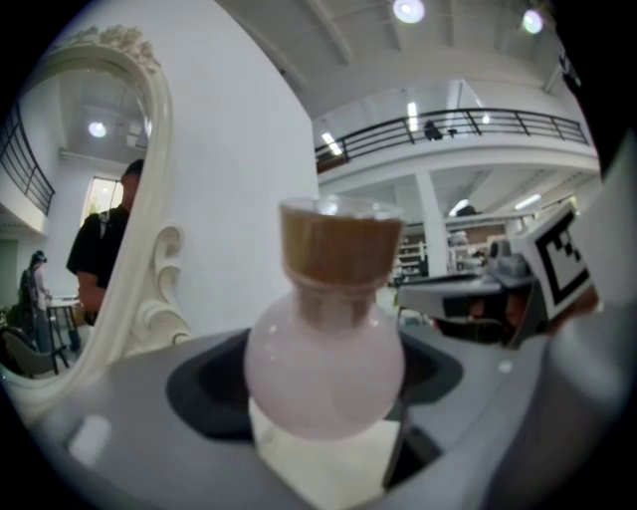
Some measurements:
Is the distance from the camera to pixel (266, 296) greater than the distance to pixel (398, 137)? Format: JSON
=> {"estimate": false}
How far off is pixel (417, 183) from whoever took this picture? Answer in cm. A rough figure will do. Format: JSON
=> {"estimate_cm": 182}
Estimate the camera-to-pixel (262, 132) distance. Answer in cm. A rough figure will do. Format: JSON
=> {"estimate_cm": 40}
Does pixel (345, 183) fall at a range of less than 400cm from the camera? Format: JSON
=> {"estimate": true}
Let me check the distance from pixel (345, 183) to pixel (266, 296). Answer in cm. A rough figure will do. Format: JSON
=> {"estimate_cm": 247}
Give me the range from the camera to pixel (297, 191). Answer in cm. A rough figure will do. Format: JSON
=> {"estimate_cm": 56}
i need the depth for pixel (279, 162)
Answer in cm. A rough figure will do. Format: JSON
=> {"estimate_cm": 47}
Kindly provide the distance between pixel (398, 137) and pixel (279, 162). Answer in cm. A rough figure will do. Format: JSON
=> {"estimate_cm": 298}
